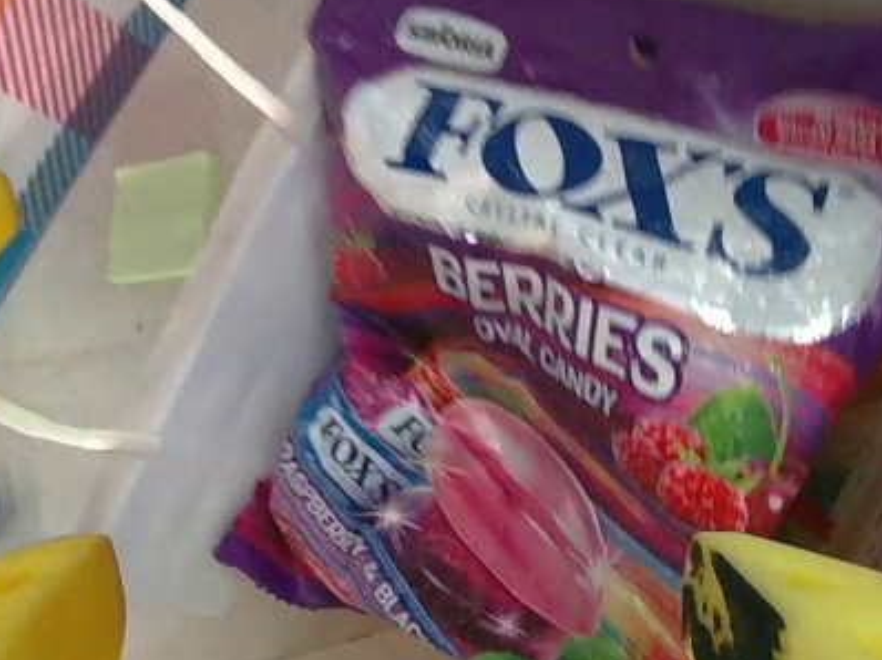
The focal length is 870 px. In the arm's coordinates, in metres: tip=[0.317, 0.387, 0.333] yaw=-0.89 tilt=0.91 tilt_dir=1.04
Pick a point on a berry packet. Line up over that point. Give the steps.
Berry packet: at (641, 227)
Where the gripper would land: (586, 583)
Gap right in the image ≈ 0.022 m
Gap up in the image ≈ 0.058 m
Image right, in the arm's axes = (cos(yaw), sin(yaw)) = (cos(-0.89), sin(-0.89)) = (0.629, -0.777)
Image up, in the arm's axes = (-sin(yaw), cos(yaw)) = (0.777, 0.629)
Move = gap right × image right + gap up × image up = 0.022 × (0.629, -0.777) + 0.058 × (0.777, 0.629) = (0.059, 0.019) m
New position = tip + move = (0.317, 0.387) + (0.059, 0.019) = (0.376, 0.406) m
Length of the move = √(0.059² + 0.019²) = 0.062 m
Already lined up (within 0.02 m)? 0.062 ≥ 0.02, so no
